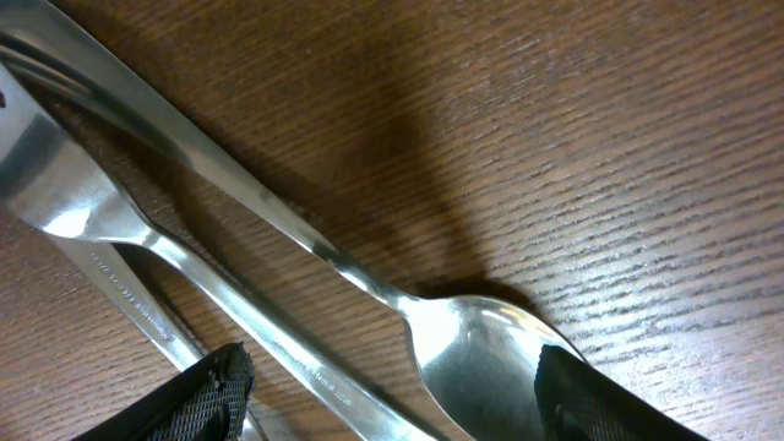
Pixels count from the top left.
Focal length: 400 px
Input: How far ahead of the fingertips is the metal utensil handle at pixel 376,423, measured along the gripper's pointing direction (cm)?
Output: around 1.9 cm
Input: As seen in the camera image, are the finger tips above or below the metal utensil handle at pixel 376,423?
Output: above
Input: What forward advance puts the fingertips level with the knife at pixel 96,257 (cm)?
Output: around 2.7 cm
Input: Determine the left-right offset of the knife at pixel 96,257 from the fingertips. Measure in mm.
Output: 85 mm left
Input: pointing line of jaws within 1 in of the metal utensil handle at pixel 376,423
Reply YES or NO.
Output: NO
